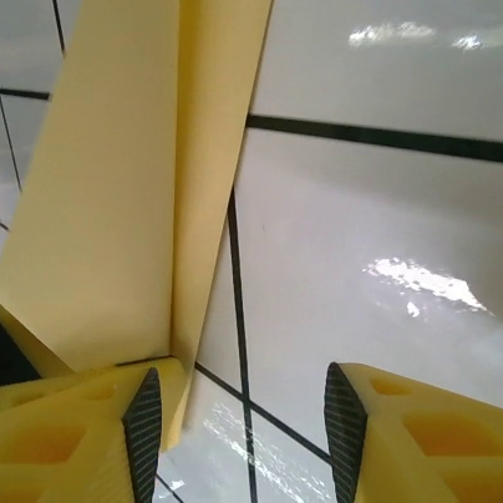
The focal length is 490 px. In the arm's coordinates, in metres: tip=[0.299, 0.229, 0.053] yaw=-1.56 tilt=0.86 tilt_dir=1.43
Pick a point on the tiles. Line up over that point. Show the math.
Tiles: pixel (432, 29)
Spot straight below the gripper: (372, 310)
Error right in the picture: about 0.009 m
Error up in the picture: about 0.064 m
Picture right, in the arm's axes = (cos(yaw), sin(yaw)) = (cos(-1.56), sin(-1.56)) = (0.011, -1.000)
Picture up, in the arm's axes = (-sin(yaw), cos(yaw)) = (1.000, 0.011)
Move = error right * picture right + error up * picture up = 0.009 * (0.011, -1.000) + 0.064 * (1.000, 0.011) = (0.064, -0.008) m
Target = tip + move = (0.299, 0.229) + (0.064, -0.008) = (0.363, 0.221) m
Length of the move = sqrt(0.064^2 + (-0.008)^2) = 0.064 m
Lined up before the move (within 0.02 m)? 0.064 >= 0.02, so no
